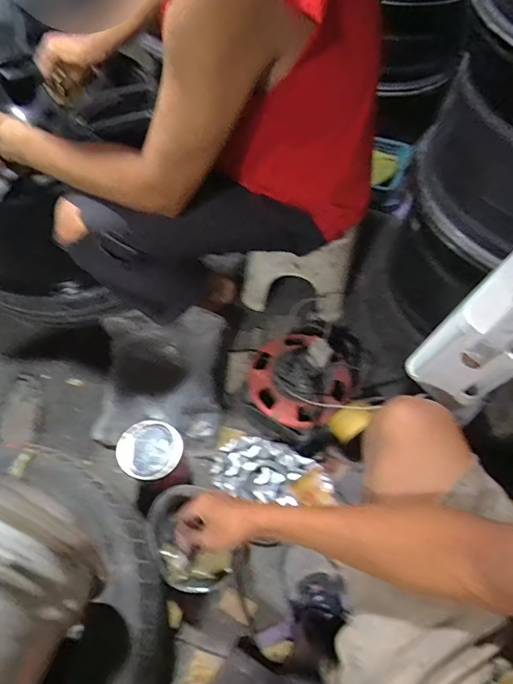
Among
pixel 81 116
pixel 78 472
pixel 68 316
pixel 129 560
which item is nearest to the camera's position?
pixel 129 560

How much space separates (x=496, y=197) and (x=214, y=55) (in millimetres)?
457

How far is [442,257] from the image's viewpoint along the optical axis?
32.40 inches

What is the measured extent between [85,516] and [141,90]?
0.72 m

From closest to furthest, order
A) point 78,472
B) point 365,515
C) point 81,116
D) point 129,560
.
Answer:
point 365,515 < point 129,560 < point 78,472 < point 81,116

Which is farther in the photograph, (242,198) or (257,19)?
(242,198)

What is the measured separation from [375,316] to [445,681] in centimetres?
69.5

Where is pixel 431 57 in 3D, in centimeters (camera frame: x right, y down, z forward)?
(35.7, -58.0, 89.2)

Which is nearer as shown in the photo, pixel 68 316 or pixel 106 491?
pixel 106 491

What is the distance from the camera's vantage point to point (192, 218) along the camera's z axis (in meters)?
0.75

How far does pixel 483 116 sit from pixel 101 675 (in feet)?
2.98

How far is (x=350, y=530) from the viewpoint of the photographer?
0.45 m

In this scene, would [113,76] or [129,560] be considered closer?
[129,560]

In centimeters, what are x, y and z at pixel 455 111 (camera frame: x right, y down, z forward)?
(32.9, -38.1, 72.3)

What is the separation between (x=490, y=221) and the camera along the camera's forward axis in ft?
2.27

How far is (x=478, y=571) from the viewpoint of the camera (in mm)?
374

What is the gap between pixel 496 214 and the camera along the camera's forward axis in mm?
676

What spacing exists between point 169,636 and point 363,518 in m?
0.42

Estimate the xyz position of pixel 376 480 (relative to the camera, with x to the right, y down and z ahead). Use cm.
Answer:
(13.6, 15.7, 49.6)

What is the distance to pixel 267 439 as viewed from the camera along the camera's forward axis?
2.909 ft

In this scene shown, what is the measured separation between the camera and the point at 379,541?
17.07 inches

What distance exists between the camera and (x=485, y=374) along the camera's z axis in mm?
527

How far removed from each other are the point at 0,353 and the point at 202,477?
0.54m
